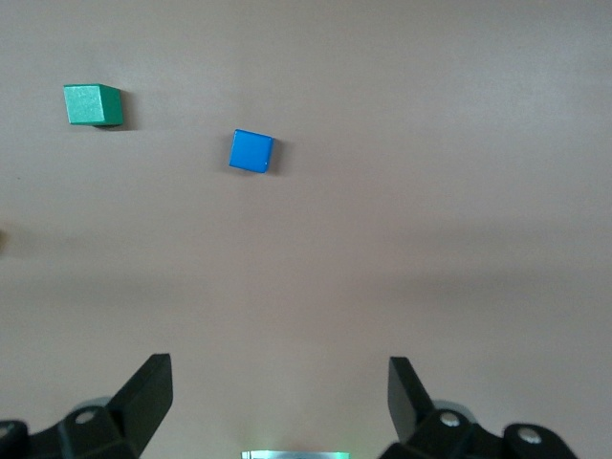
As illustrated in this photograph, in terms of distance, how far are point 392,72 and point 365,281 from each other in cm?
31.1

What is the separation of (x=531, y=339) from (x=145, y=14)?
30.10 inches

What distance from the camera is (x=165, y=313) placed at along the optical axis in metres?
0.60

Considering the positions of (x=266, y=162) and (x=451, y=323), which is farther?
(x=451, y=323)

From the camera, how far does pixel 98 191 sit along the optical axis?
555 millimetres

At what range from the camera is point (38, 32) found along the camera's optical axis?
0.51 metres

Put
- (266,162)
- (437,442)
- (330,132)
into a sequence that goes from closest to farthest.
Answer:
(437,442) < (266,162) < (330,132)

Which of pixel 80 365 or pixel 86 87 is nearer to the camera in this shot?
pixel 86 87

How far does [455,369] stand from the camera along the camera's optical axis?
0.62 meters

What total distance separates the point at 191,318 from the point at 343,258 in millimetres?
266

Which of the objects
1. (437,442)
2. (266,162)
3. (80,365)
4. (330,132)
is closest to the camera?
(437,442)

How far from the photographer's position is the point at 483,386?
0.62 m

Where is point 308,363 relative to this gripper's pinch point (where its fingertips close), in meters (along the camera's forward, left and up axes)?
(0.454, -0.011, -0.162)

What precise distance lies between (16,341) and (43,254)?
0.547ft

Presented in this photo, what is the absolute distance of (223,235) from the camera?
0.57 meters

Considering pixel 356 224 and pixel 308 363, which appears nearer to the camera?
pixel 356 224

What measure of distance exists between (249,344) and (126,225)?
10.68 inches

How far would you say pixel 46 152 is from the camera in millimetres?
542

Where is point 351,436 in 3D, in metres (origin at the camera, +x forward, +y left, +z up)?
(0.650, -0.076, -0.364)

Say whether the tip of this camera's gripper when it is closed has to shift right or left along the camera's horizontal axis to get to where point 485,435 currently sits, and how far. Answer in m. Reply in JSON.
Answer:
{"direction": "right", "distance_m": 0.061}

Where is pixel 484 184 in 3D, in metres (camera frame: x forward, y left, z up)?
(0.549, -0.262, 0.070)

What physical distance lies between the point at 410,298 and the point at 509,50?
386 millimetres

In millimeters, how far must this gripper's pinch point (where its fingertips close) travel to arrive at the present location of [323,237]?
409

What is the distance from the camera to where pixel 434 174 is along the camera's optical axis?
546mm

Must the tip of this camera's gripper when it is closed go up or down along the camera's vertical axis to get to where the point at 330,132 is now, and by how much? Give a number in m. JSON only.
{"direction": "up", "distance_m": 0.202}

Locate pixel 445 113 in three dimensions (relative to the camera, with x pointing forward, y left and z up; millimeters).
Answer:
(526, -195, 168)

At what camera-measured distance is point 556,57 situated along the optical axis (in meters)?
0.51
